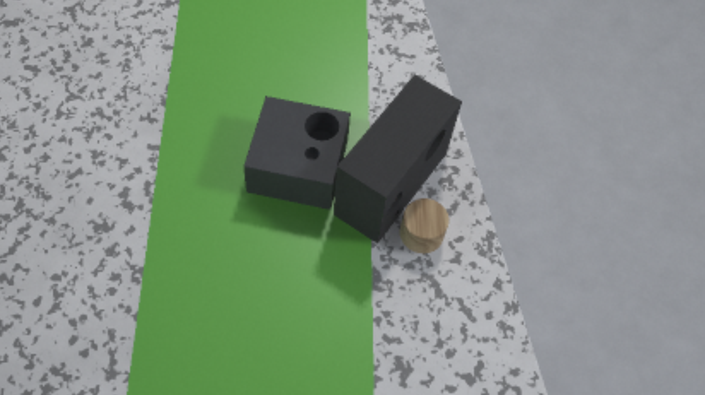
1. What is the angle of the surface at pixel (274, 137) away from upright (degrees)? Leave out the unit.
90
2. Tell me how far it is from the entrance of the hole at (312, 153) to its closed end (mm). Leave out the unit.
10
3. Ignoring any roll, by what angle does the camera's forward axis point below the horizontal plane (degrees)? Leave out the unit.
62
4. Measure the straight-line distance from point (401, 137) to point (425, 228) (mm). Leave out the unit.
85
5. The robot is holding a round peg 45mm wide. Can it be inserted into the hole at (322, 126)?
No
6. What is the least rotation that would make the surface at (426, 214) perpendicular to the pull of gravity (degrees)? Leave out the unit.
0
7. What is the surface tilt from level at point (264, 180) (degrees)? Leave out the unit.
89
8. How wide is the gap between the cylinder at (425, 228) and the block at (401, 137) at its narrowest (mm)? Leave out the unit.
6
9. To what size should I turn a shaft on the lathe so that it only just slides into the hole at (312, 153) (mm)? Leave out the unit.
14
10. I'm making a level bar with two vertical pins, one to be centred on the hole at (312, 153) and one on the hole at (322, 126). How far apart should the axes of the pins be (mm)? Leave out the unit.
31
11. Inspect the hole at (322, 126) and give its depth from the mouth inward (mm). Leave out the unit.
33
